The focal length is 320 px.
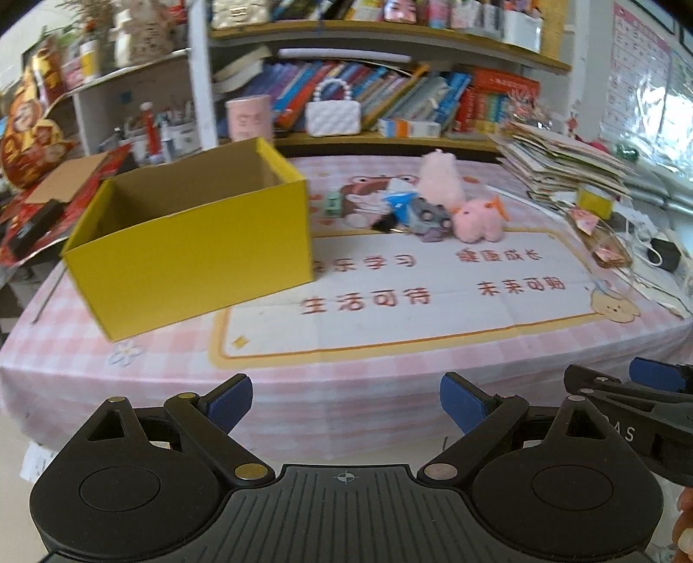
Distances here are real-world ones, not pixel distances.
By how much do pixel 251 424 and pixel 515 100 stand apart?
93.5 cm

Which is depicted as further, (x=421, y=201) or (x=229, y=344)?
(x=421, y=201)

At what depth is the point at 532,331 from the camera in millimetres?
308

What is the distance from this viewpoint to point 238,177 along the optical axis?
17.50 inches

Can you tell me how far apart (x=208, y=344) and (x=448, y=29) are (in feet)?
2.741

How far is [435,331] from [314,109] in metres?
0.607

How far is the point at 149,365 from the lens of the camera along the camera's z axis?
0.267 metres

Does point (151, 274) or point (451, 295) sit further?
point (451, 295)

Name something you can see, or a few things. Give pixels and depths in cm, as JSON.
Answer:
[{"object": "small green toy", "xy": [332, 204], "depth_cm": 48.0}, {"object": "tall pale pink plush", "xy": [440, 176], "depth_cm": 42.8}, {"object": "crowded bookshelf", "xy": [390, 91], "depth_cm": 68.9}, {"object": "white quilted purse", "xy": [332, 115], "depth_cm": 67.0}, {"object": "open yellow cardboard box", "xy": [191, 243], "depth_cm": 26.4}, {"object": "grey toy car", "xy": [427, 217], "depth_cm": 39.8}]

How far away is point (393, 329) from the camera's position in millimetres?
310

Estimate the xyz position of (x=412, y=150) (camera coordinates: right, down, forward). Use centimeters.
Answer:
(16.1, -37.6, 74.3)

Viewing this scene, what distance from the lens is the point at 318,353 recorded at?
288 mm

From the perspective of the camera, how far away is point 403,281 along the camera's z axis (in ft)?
1.201

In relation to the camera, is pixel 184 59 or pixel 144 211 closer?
pixel 144 211

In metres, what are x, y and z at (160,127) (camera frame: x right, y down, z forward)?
(-0.511, -0.465, 0.679)

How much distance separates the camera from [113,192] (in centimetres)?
35.9

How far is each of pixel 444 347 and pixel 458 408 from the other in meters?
0.181

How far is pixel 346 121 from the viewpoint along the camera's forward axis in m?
0.685
